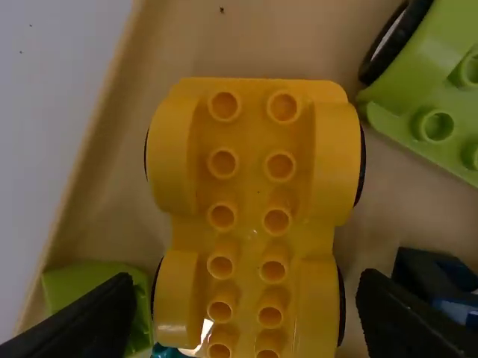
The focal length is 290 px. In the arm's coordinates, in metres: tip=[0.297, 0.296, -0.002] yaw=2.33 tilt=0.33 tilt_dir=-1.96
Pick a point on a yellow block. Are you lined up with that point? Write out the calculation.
Yellow block: pixel (252, 159)
Where the gripper would land: (246, 287)
Offset right in the image ≈ 0.004 m
Offset up in the image ≈ 0.042 m
Image right, in the arm's axes = (cos(yaw), sin(yaw)) = (cos(2.33), sin(2.33)) = (-0.688, 0.725)
Image up, in the arm's axes = (-sin(yaw), cos(yaw)) = (-0.725, -0.688)
Move = offset right × image right + offset up × image up = 0.004 × (-0.688, 0.725) + 0.042 × (-0.725, -0.688) = (-0.033, -0.026) m
New position = tip + move = (0.297, 0.296) + (-0.033, -0.026) = (0.264, 0.270) m
Length of the move = √((-0.033)² + (-0.026)²) = 0.042 m
Lined up (within 0.02 m)? 0.042 ≥ 0.02, so no
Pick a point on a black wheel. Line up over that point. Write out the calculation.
Black wheel: pixel (397, 31)
Where the gripper would land: (246, 287)
Offset right in the image ≈ 0.041 m
Offset up in the image ≈ 0.075 m
Image right, in the arm's axes = (cos(yaw), sin(yaw)) = (cos(2.33), sin(2.33)) = (-0.688, 0.725)
Image up, in the arm's axes = (-sin(yaw), cos(yaw)) = (-0.725, -0.688)
Move = offset right × image right + offset up × image up = 0.041 × (-0.688, 0.725) + 0.075 × (-0.725, -0.688) = (-0.083, -0.022) m
New position = tip + move = (0.297, 0.296) + (-0.083, -0.022) = (0.214, 0.274) m
Length of the move = √((-0.083)² + (-0.022)²) = 0.086 m
Lined up already (within 0.02 m)? 0.086 ≥ 0.02, so no
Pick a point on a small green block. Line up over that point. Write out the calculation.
Small green block: pixel (70, 283)
Where the gripper would land: (246, 287)
Offset right in the image ≈ -0.069 m
Offset up in the image ≈ -0.006 m
Image right, in the arm's axes = (cos(yaw), sin(yaw)) = (cos(2.33), sin(2.33)) = (-0.688, 0.725)
Image up, in the arm's axes = (-sin(yaw), cos(yaw)) = (-0.725, -0.688)
Move = offset right × image right + offset up × image up = -0.069 × (-0.688, 0.725) + (-0.006) × (-0.725, -0.688) = (0.052, -0.046) m
New position = tip + move = (0.297, 0.296) + (0.052, -0.046) = (0.349, 0.250) m
Length of the move = √(0.052² + (-0.046)²) = 0.069 m
Lined up already (within 0.02 m)? 0.069 ≥ 0.02, so no
